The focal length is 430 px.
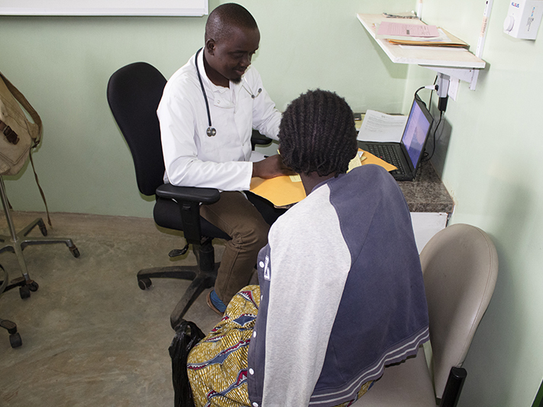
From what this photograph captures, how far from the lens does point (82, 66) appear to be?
233 centimetres

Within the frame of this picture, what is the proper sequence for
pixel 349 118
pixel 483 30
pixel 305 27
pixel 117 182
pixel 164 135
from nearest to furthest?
pixel 349 118, pixel 483 30, pixel 164 135, pixel 305 27, pixel 117 182

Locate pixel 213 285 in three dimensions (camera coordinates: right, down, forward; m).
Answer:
(-0.29, 0.41, 2.14)

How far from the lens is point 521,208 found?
1041 millimetres

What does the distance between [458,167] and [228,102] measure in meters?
0.92

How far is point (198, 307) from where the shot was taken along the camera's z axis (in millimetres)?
2099

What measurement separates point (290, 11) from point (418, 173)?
1058 millimetres

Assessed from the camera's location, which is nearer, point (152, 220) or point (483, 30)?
point (483, 30)

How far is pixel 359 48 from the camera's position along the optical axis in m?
2.17

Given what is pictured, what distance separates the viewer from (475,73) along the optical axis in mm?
1328

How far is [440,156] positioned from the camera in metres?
1.64

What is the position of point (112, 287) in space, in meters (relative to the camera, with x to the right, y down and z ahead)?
(-0.82, 0.43, 2.23)

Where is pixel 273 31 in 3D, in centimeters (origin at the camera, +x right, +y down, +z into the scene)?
(1, -86, 216)

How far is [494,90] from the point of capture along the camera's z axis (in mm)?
1213

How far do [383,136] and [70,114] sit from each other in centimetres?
175

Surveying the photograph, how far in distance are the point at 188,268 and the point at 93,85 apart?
1.15 m

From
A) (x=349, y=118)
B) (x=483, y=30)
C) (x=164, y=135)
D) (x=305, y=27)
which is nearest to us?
(x=349, y=118)

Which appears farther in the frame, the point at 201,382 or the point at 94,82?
the point at 94,82

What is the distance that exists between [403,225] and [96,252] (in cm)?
204

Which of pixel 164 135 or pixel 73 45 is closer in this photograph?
pixel 164 135

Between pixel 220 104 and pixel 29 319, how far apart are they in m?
1.36

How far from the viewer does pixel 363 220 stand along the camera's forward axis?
84 cm

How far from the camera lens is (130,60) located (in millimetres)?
2298
